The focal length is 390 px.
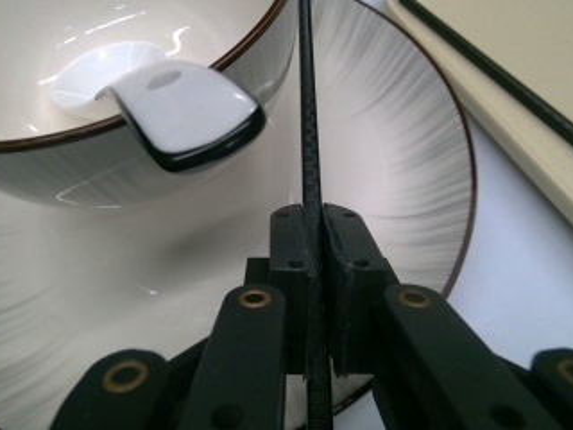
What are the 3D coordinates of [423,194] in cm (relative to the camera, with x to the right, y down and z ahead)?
(4.5, -0.7, 12.9)

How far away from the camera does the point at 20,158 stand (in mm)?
76

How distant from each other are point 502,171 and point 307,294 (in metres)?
0.110

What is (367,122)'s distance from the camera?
15.0 cm

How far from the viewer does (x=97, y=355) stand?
11.9 cm

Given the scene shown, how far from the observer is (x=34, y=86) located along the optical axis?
13.1 cm

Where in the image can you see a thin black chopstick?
(305,135)

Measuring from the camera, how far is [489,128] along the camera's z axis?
0.153 metres

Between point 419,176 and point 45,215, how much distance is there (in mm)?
137

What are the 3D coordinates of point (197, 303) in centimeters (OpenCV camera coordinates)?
(-2.9, 2.9, 12.6)

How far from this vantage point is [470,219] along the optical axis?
0.108 meters

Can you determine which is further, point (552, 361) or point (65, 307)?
point (65, 307)

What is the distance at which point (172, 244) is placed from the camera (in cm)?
13.6

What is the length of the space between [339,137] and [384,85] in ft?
0.084

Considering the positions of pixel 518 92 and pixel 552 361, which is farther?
pixel 518 92

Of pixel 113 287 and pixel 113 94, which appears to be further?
pixel 113 287

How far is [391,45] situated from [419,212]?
0.215 feet

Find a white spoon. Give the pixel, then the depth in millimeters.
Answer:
(181,108), 58 millimeters

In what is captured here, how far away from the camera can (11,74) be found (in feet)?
0.415
